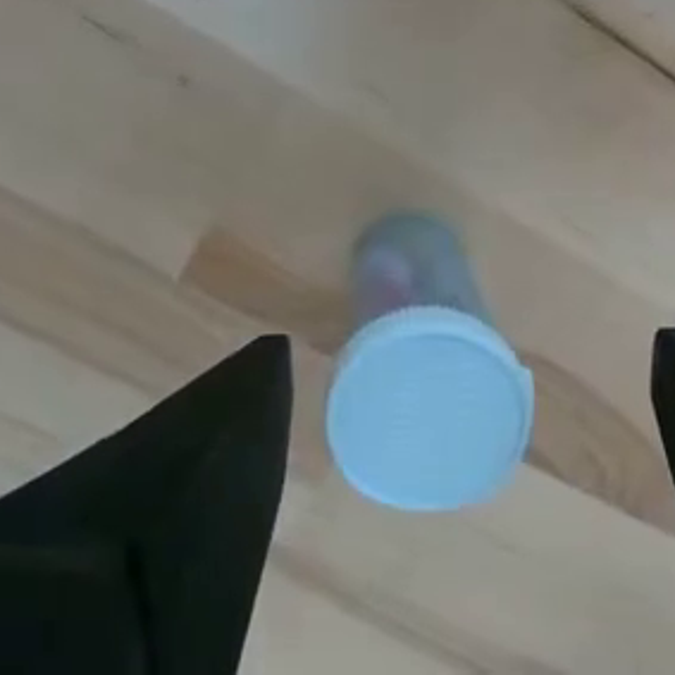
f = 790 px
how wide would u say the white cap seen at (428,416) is approx. 2.6 cm
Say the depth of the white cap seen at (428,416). approx. 10.0 cm
